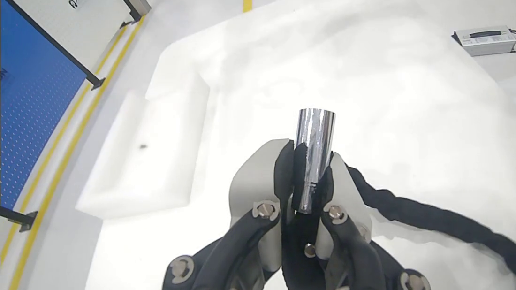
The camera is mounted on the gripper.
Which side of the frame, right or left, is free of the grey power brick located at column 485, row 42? left
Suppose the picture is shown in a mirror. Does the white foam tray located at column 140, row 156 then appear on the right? yes
